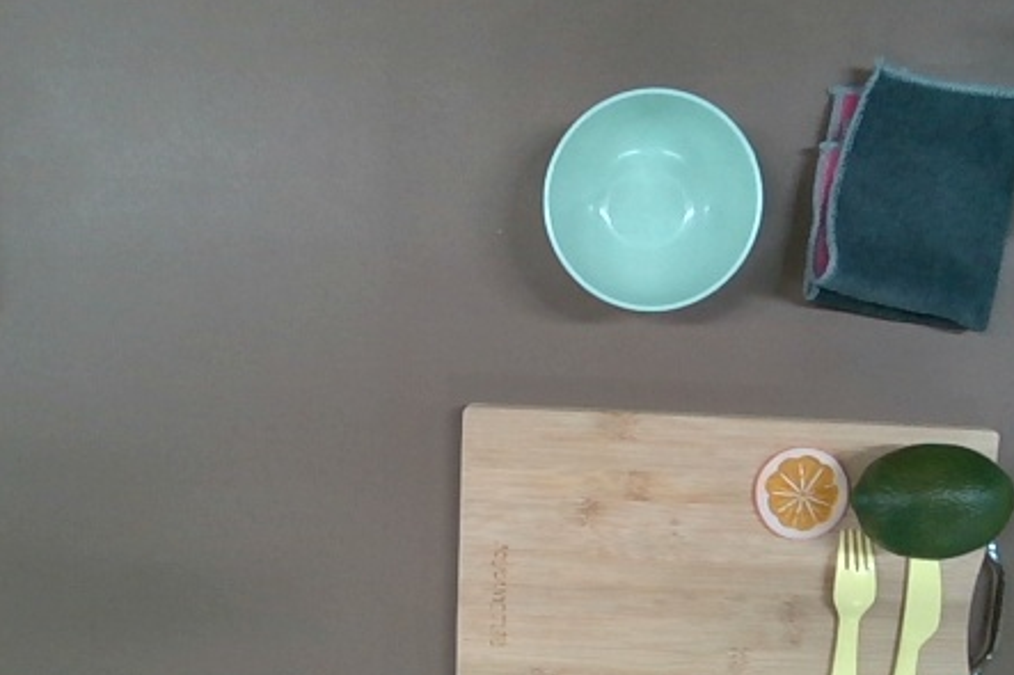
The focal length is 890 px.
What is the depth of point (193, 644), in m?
0.59
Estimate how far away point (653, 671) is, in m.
0.57
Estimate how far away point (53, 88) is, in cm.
54.0
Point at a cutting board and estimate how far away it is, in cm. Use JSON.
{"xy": [639, 616], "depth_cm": 56.2}
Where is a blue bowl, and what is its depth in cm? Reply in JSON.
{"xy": [653, 184], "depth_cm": 51.7}
